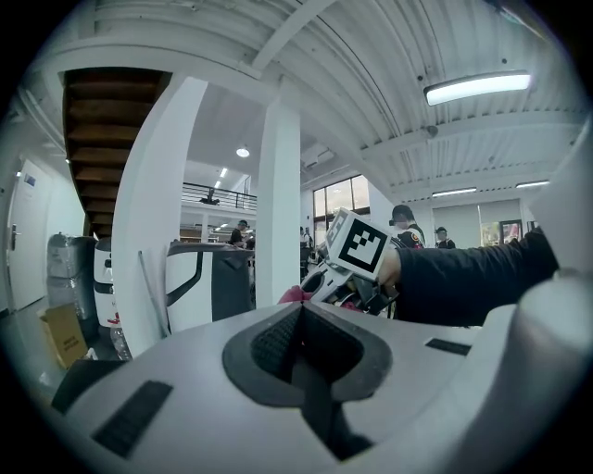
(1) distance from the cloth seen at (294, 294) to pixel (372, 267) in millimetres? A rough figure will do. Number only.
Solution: 121
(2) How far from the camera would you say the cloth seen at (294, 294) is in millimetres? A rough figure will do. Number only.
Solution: 205
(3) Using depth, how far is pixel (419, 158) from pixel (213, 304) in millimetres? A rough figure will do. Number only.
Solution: 3684
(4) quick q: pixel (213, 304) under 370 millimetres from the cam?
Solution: nope
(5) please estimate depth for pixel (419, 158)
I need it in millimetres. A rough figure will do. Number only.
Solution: 1984
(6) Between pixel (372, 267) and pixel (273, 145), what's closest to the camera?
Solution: pixel (372, 267)
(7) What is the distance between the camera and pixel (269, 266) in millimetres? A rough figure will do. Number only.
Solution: 824
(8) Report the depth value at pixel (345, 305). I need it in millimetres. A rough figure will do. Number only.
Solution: 183
